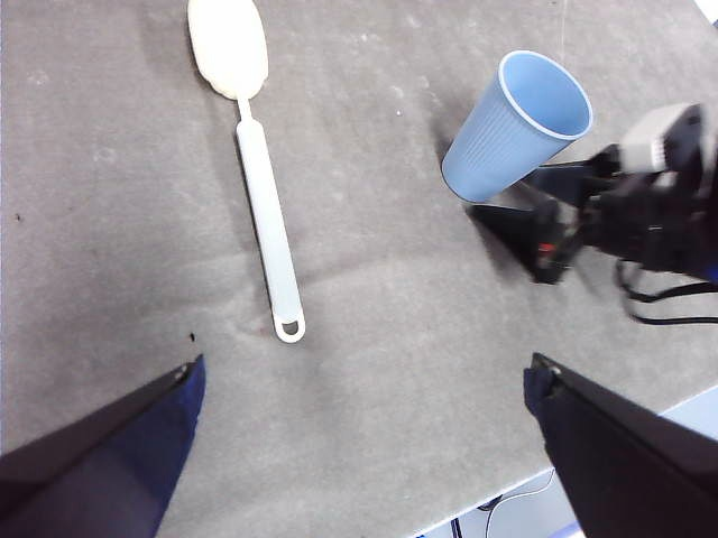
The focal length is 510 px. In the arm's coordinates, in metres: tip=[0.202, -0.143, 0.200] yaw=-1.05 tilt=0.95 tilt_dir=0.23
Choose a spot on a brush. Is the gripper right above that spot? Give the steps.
Brush: pixel (264, 214)
Going straight down, the gripper lands at: (242, 481)
Gap right in the picture ≈ -0.010 m (measured in the arm's xy plane; from this camera angle, the point appears right of the landing spot)
Gap up in the picture ≈ 0.168 m
Picture right, in the arm's axes = (cos(yaw), sin(yaw)) = (cos(-1.05), sin(-1.05)) = (0.498, -0.867)
Picture up, in the arm's axes = (-sin(yaw), cos(yaw)) = (0.867, 0.498)
Move = gap right × picture right + gap up × picture up = -0.010 × (0.498, -0.867) + 0.168 × (0.867, 0.498) = (0.141, 0.092) m
New position = tip + move = (0.202, -0.143) + (0.141, 0.092) = (0.343, -0.051) m
Distance to move = √(0.141² + 0.092²) = 0.168 m
Lined up (within 0.02 m)? 0.168 ≥ 0.02, so no
